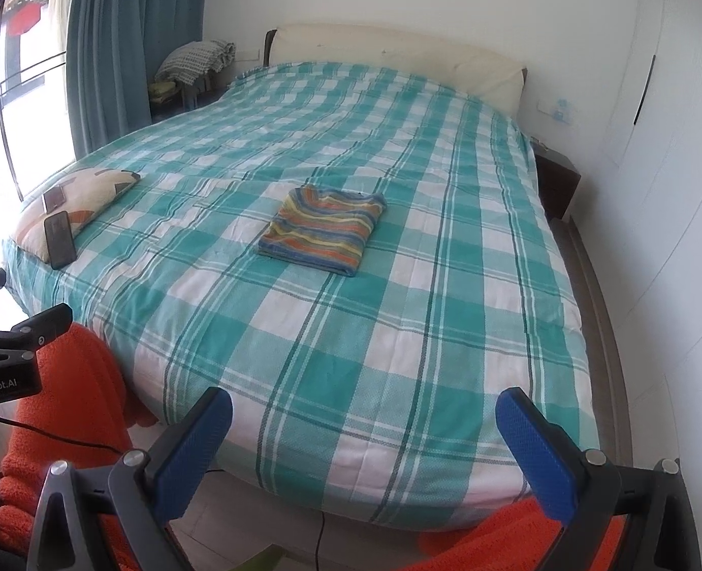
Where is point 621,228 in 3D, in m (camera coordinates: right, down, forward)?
(1.373, -0.312, 1.128)

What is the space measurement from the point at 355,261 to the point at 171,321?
1.075 feet

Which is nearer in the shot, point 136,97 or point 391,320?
point 391,320

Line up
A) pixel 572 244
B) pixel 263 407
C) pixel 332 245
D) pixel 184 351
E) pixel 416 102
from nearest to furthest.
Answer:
pixel 263 407 → pixel 184 351 → pixel 332 245 → pixel 416 102 → pixel 572 244

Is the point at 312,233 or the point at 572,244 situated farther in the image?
the point at 572,244

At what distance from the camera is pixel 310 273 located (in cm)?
53.0

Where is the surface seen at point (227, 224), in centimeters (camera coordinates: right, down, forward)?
(-26.2, -13.0, 61.7)

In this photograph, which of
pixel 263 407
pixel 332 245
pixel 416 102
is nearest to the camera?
pixel 263 407

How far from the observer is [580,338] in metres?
0.469

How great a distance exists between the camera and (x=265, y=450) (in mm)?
355

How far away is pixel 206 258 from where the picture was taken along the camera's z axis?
0.543 m

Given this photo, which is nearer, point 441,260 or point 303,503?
point 303,503

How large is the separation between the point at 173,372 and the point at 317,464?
246 mm

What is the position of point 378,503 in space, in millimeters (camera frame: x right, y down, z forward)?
(33, 275, 324)

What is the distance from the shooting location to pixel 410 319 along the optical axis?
474mm

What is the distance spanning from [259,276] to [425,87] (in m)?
1.532

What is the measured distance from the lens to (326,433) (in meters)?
0.351

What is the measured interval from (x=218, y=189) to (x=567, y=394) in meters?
0.853

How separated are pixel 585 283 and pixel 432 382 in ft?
4.930

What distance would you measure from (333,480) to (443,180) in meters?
0.819

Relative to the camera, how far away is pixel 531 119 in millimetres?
1578

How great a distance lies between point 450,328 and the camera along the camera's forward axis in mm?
466

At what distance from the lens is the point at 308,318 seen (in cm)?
45.8
